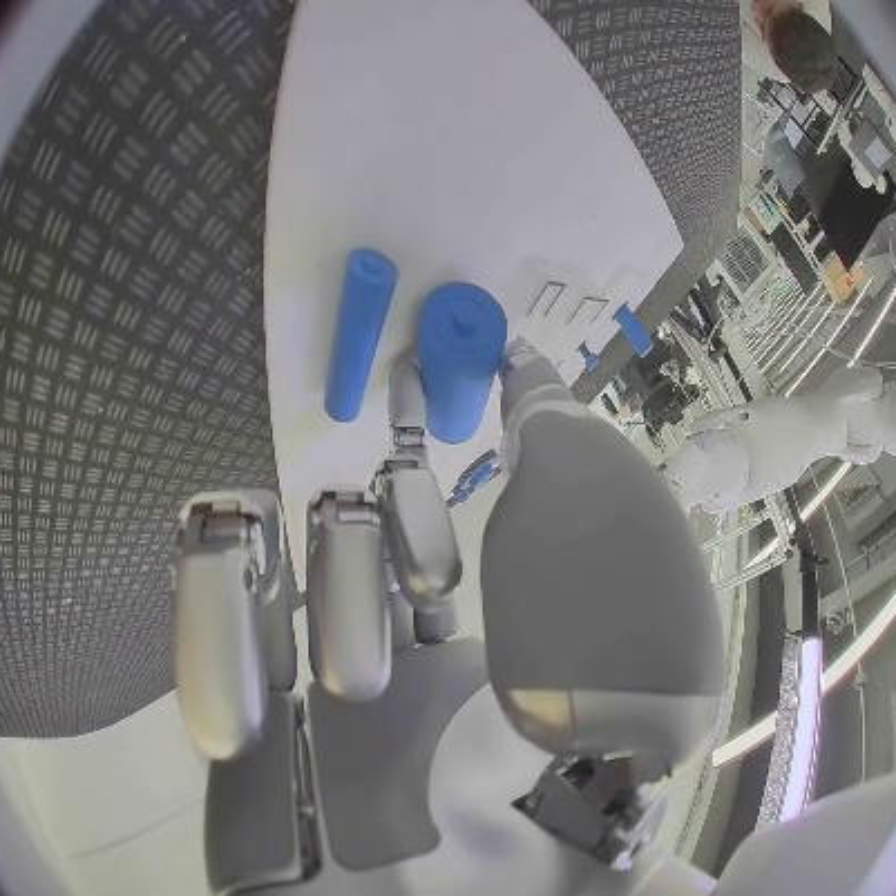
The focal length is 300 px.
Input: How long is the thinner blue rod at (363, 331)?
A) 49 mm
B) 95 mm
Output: A
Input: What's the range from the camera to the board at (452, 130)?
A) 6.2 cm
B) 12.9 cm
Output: A
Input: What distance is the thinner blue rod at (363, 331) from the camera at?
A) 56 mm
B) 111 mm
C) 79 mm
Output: C
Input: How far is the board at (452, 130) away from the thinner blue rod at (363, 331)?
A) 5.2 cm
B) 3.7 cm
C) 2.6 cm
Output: A
